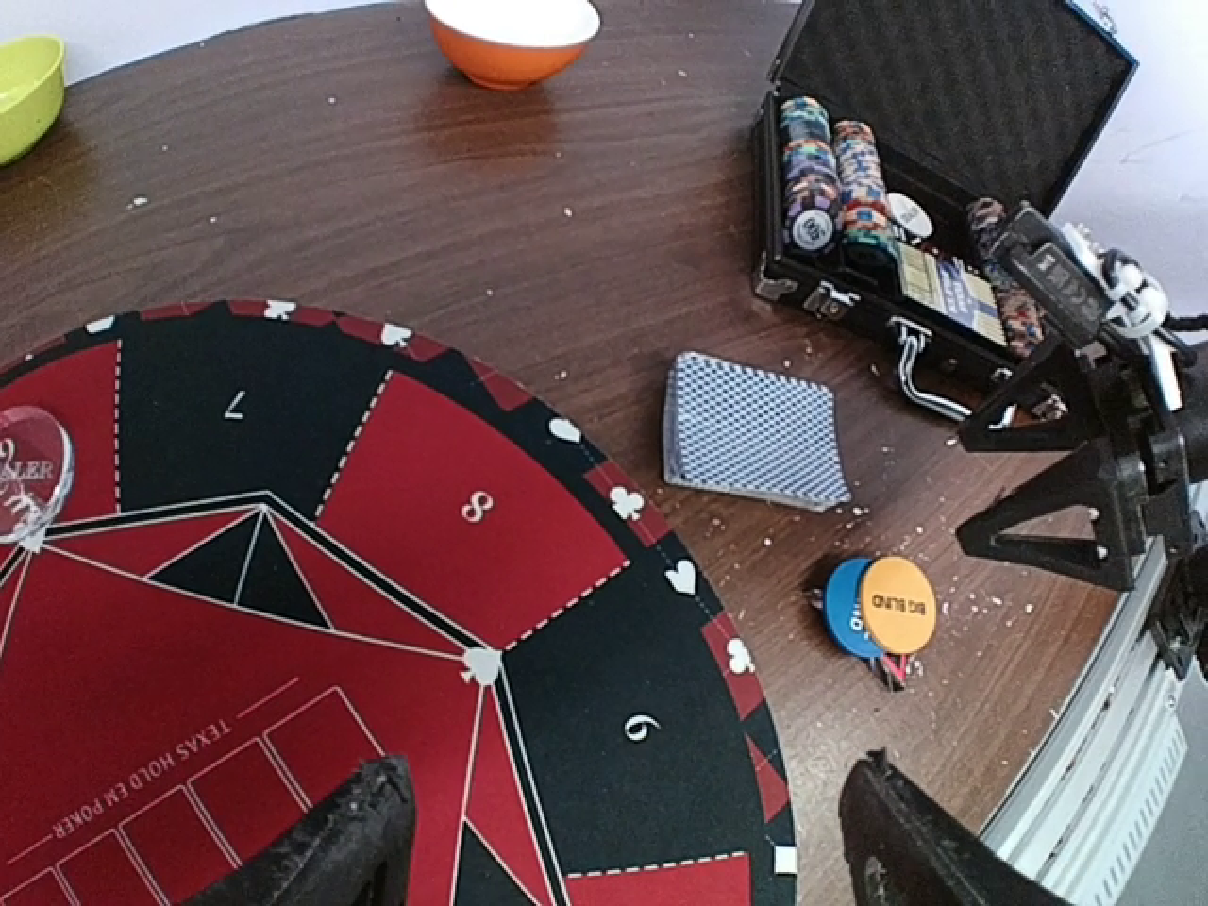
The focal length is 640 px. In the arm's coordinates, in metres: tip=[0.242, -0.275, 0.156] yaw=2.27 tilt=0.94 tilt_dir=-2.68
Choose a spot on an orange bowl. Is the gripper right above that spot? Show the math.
Orange bowl: at (510, 46)
Spot straight below the gripper: (511, 778)
Offset right in the picture ~ -0.049 m
Offset up in the picture ~ 0.375 m
Picture right, in the arm's axes = (cos(yaw), sin(yaw)) = (cos(2.27), sin(2.27)) = (-0.644, 0.765)
Picture up, in the arm's axes = (-sin(yaw), cos(yaw)) = (-0.765, -0.644)
Move = offset right * picture right + offset up * picture up = -0.049 * (-0.644, 0.765) + 0.375 * (-0.765, -0.644) = (-0.255, -0.279) m
New position = tip + move = (0.242, -0.275) + (-0.255, -0.279) = (-0.013, -0.554) m
Distance to move = sqrt((-0.255)**2 + (-0.279)**2) = 0.378 m
Lined up (within 0.02 m)? 0.378 >= 0.02, so no
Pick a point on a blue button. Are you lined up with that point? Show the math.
Blue button: at (840, 608)
Spot straight below the gripper: (511, 778)
Offset right in the picture ~ 0.143 m
Offset up in the picture ~ 0.073 m
Picture right, in the arm's axes = (cos(yaw), sin(yaw)) = (cos(2.27), sin(2.27)) = (-0.644, 0.765)
Picture up, in the arm's axes = (-sin(yaw), cos(yaw)) = (-0.765, -0.644)
Move = offset right * picture right + offset up * picture up = 0.143 * (-0.644, 0.765) + 0.073 * (-0.765, -0.644) = (-0.148, 0.062) m
New position = tip + move = (0.242, -0.275) + (-0.148, 0.062) = (0.094, -0.213) m
Distance to move = sqrt((-0.148)**2 + 0.062**2) = 0.160 m
Lined up (within 0.02 m)? 0.160 >= 0.02, so no
